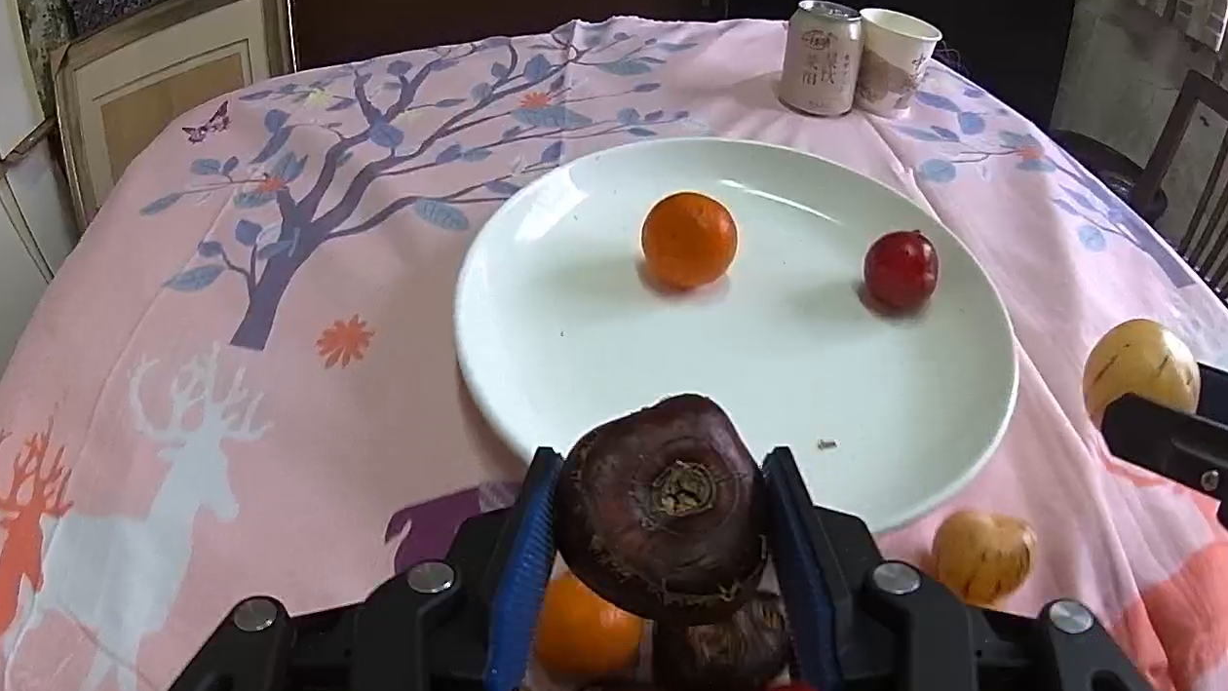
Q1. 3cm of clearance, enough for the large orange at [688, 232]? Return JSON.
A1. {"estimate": false}

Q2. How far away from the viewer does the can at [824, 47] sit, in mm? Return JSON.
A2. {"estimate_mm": 433}

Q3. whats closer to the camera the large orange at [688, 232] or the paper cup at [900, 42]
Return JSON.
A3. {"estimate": "large orange"}

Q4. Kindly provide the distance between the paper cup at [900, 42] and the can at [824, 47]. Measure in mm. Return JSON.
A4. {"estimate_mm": 67}

